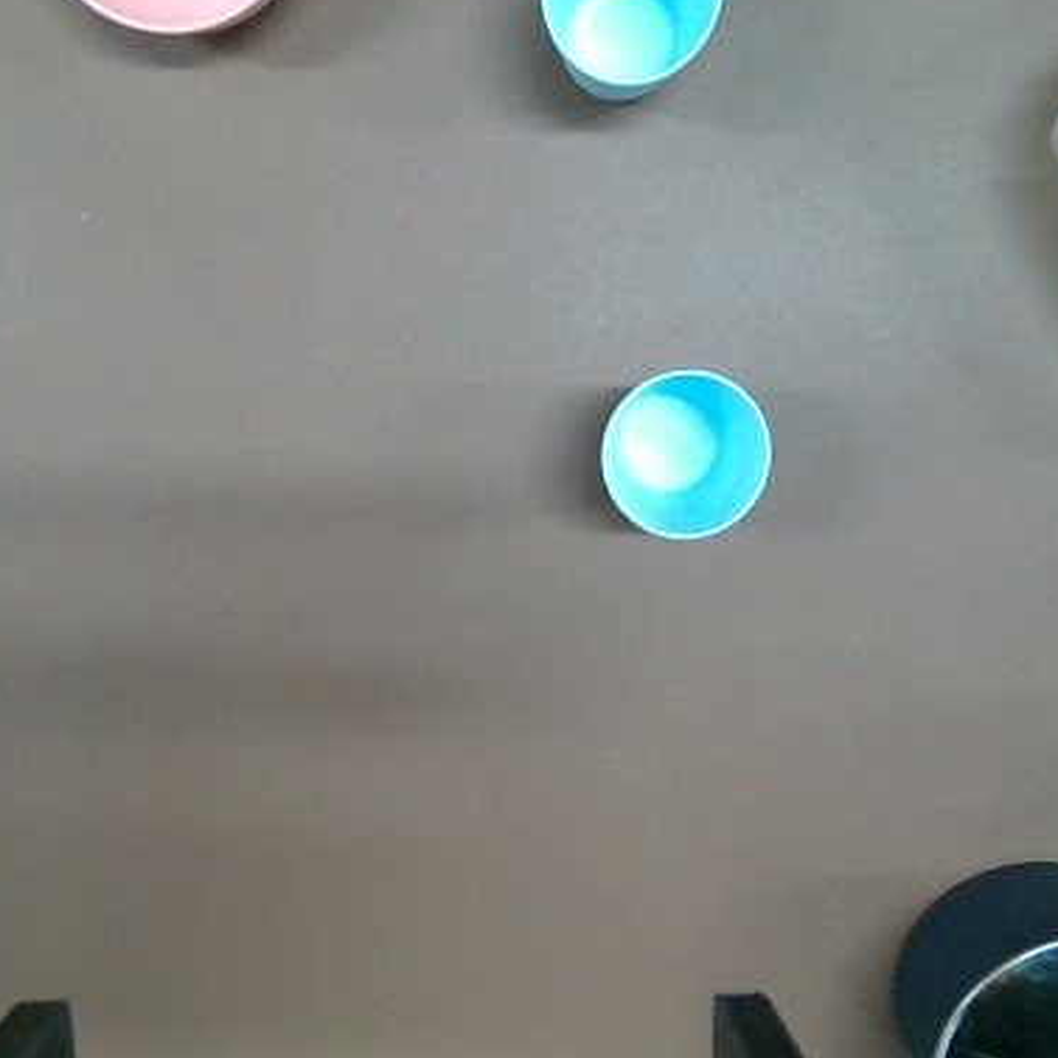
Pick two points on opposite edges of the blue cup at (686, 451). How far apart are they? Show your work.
Actual span ≈ 8.0 cm
Edge pixels: (686, 371), (686, 537)
Span in the image = 537 - 371 = 166 px
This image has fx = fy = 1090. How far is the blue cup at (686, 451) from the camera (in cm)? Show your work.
Depth = focal length · actual span / span in the image = 1090 · 8.0 / 166 = 52.5 cm
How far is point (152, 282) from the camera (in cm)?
56.9
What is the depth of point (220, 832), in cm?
64.0
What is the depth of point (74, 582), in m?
0.611
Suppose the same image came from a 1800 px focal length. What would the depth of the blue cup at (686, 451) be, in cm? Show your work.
Depth = focal length · actual span / span in the image = 1800 · 8.0 / 166 = 86.7 cm
